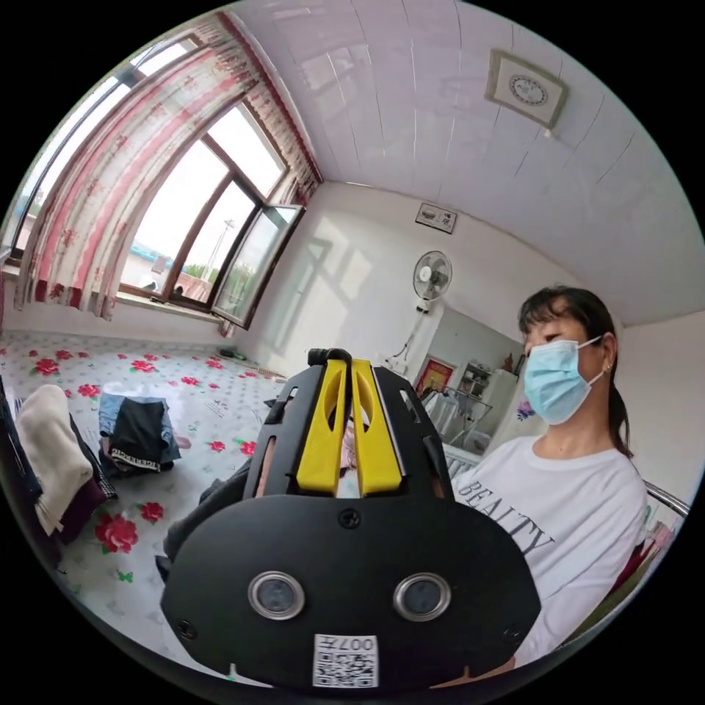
the depth at pixel x=429, y=258? In metres, please.
Answer:
2.10 m
At what distance from the camera does pixel x=352, y=244 appear? In metres, please.
Answer:
2.46 m
Is it pixel x=288, y=178 or pixel x=487, y=208 that's closer to the camera?
Answer:
Pixel x=487, y=208
Any idea how far pixel x=507, y=242 is from pixel x=487, y=208? In metres, please.
Answer:
0.54 m
what is distance of pixel x=507, y=242 to the camera
In metres, please.
Answer:
2.04 m
